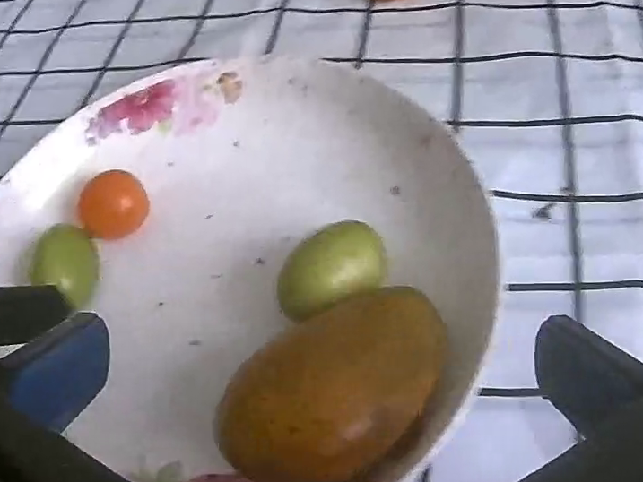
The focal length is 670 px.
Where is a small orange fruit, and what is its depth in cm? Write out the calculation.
Position in the image: (114, 203)
Endpoints: (96, 176), (126, 237)
Size in the image = sqrt((126 - 96)^2 + (237 - 176)^2) = 68 px
True size: about 2.7 cm
Distance from the camera = focal length * true size / size in the image = 670 * 2.7 / 68 = 26.6 cm
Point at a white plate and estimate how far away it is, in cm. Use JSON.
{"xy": [262, 109], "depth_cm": 27.9}
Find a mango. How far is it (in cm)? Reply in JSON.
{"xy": [334, 391], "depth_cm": 16.4}
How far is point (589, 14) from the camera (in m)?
0.307
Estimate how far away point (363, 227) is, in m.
0.223
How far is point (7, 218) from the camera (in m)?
0.252
